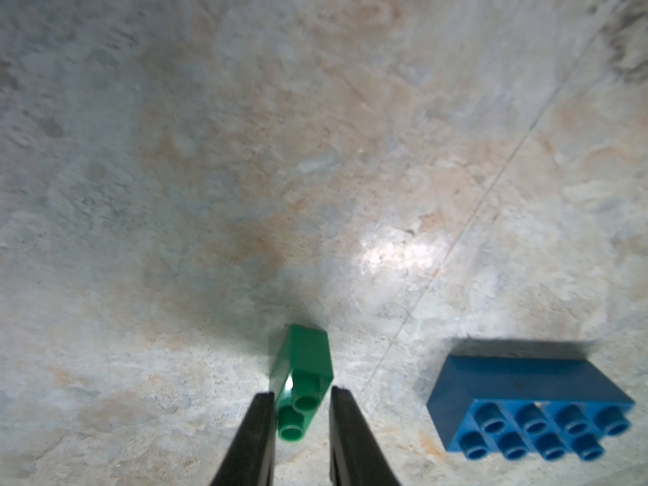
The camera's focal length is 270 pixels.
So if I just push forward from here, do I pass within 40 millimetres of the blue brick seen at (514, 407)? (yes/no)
No
